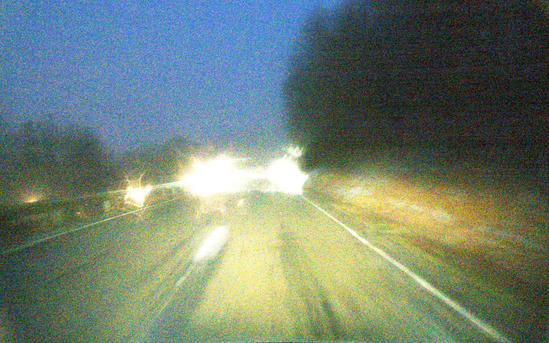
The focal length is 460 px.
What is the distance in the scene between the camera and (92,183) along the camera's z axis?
76.6 m

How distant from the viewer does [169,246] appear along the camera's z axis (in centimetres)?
935

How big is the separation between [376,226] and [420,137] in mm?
11729

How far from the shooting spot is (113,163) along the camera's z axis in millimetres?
78342

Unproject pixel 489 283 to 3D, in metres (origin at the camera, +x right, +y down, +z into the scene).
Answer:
(2.67, 1.39, 5.84)

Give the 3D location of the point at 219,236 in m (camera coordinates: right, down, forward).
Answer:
(-1.39, 1.51, 10.75)

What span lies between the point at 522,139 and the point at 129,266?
10138 millimetres

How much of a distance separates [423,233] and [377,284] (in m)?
4.69

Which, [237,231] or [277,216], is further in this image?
[277,216]

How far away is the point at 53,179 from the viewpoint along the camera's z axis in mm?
63442

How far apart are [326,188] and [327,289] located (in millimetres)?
25107

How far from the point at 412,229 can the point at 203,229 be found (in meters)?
5.26

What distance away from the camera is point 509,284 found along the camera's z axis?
587cm

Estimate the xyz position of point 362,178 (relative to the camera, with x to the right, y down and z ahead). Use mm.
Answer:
(4352, 484, 24164)

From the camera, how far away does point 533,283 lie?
5.91 m

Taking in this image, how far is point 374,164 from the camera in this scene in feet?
85.3

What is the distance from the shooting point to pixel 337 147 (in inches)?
1790

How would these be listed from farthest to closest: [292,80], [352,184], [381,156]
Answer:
[292,80]
[381,156]
[352,184]

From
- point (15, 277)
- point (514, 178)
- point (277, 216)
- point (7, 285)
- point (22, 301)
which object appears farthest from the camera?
point (277, 216)

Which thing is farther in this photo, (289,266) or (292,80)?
(292,80)

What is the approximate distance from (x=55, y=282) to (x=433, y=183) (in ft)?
37.9

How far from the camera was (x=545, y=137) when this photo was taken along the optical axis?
11.2 meters

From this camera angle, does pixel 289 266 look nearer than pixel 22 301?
No
